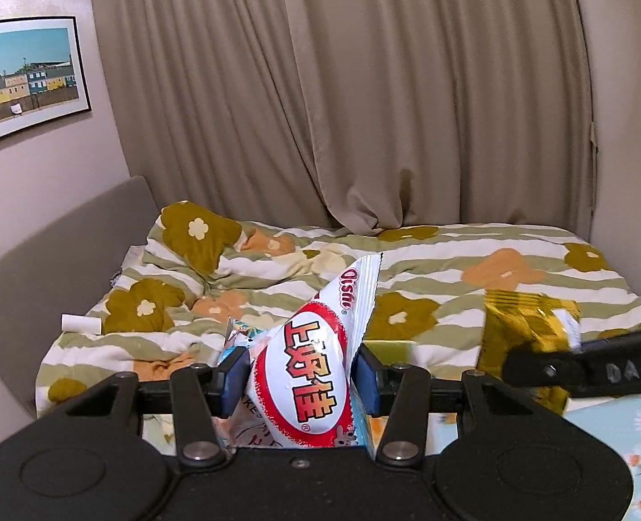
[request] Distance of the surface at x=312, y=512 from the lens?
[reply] About 4.4 cm.
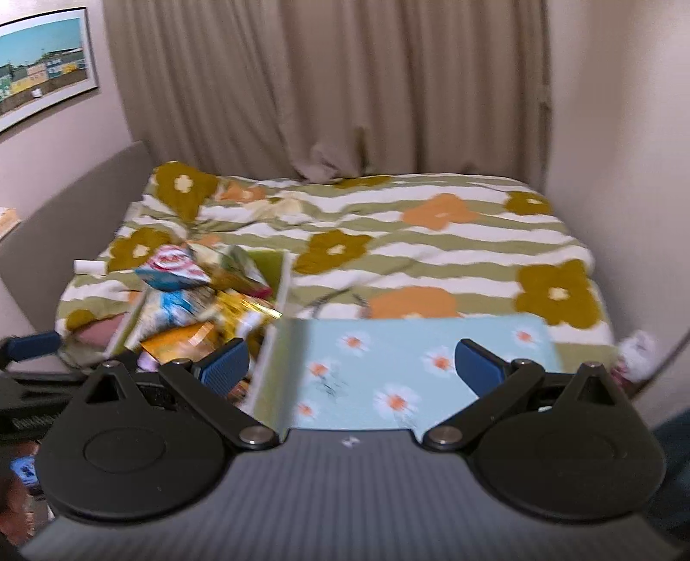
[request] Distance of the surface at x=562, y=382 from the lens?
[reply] About 7.4 cm.
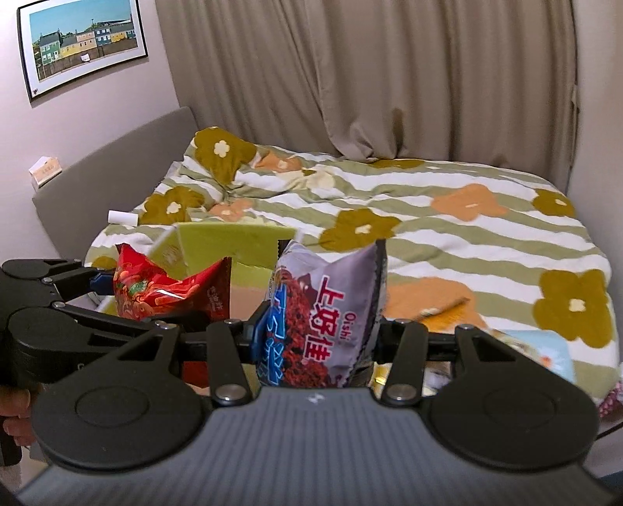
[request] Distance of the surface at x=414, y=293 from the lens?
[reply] About 66.7 cm.
